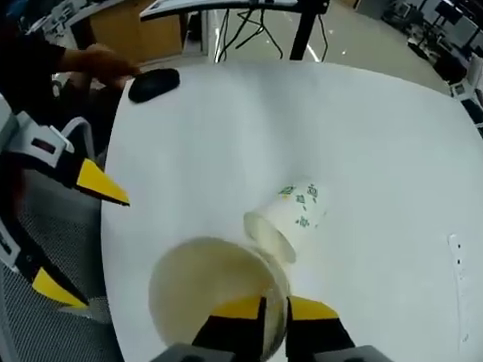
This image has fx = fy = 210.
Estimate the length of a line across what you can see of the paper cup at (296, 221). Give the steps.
True span: about 5.3 cm
Edges: (269, 203), (313, 232)
Span in pixels = sqrt((313 - 269)^2 + (232 - 203)^2) = 53 px
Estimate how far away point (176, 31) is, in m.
1.106
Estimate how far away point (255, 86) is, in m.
0.342
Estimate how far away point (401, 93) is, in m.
0.441
